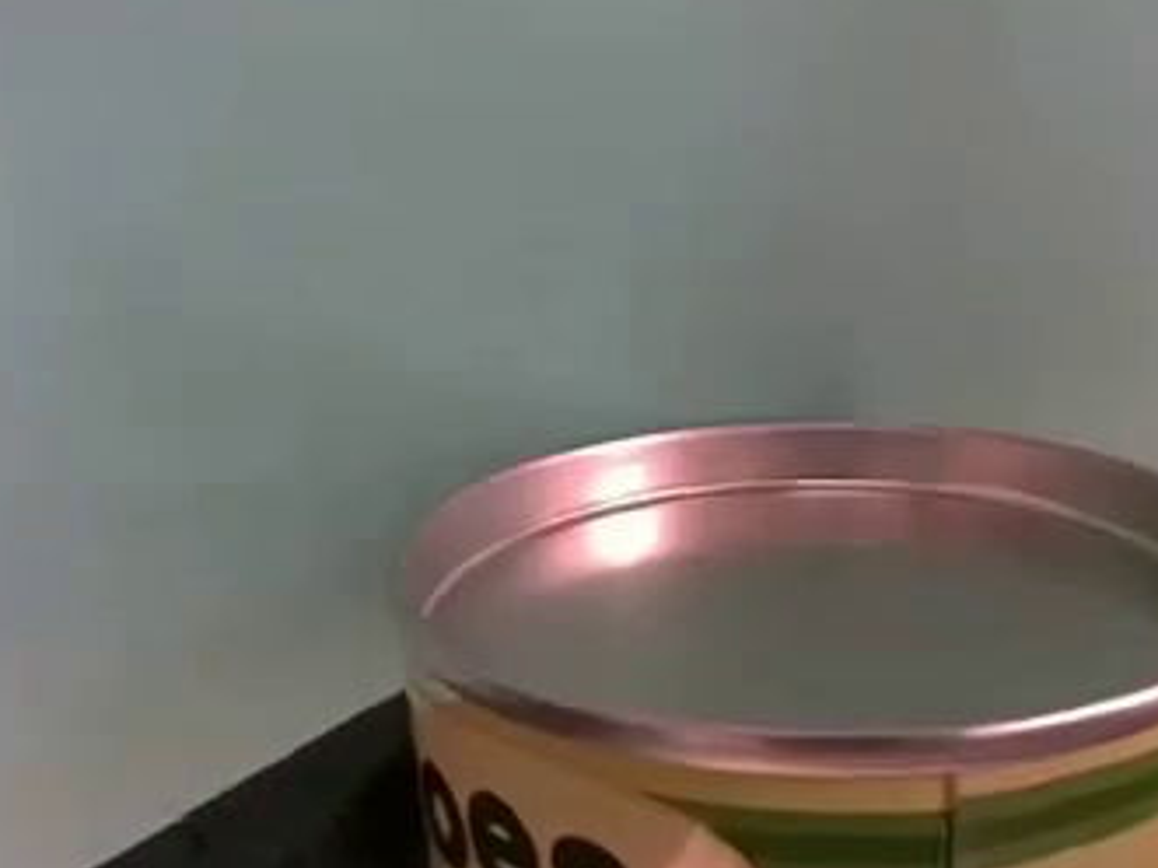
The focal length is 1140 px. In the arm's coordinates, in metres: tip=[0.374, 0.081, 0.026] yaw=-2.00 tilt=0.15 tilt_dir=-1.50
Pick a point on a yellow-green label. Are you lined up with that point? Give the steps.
Yellow-green label: pixel (827, 813)
Where the gripper would land: (848, 735)
Offset right in the image: about -0.010 m
Offset up in the image: about 0.015 m, ignoring height (the point only appears below the landing spot because of the viewpoint)
Image right, in the arm's axes = (cos(yaw), sin(yaw)) = (cos(-2.00), sin(-2.00)) = (-0.416, -0.909)
Image up, in the arm's axes = (-sin(yaw), cos(yaw)) = (0.909, -0.416)
Move = offset right * image right + offset up * image up = -0.010 * (-0.416, -0.909) + 0.015 * (0.909, -0.416) = (0.018, 0.003) m
New position = tip + move = (0.374, 0.081) + (0.018, 0.003) = (0.392, 0.084) m
Length of the move = sqrt(0.018^2 + 0.003^2) = 0.018 m
Lined up (within 0.02 m)? 0.018 < 0.02, so yes
